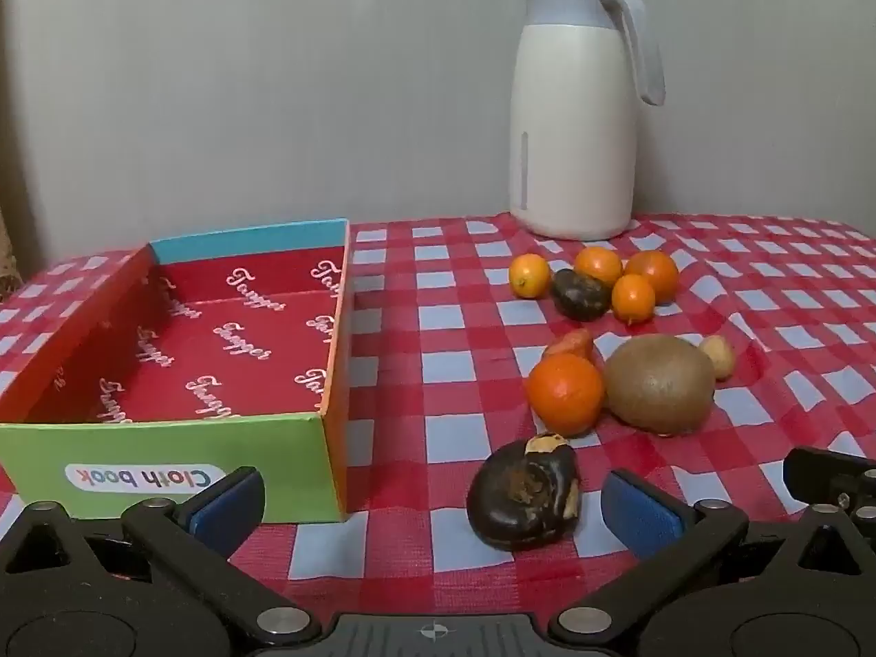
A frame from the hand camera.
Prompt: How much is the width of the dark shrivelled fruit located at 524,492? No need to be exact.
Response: Around 4 centimetres.

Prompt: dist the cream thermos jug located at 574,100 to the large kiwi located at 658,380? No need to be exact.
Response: Around 30 centimetres.

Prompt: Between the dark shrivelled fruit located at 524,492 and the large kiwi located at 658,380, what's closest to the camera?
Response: The dark shrivelled fruit.

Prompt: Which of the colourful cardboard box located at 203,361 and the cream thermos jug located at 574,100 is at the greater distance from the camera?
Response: The cream thermos jug.

